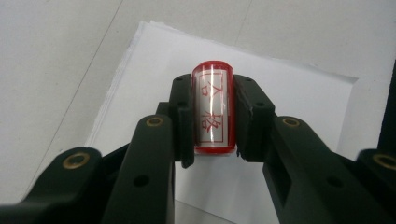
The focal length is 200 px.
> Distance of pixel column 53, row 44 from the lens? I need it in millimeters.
Roughly 146 millimeters.
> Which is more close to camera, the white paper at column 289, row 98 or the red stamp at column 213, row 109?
The red stamp.
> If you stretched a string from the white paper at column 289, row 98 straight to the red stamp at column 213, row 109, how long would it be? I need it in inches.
Roughly 2.5 inches.
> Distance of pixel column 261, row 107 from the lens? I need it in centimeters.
Roughly 8.1 centimeters.
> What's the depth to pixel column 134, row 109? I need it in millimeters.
Roughly 135 millimeters.
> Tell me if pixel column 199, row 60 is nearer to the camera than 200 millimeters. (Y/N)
Y.
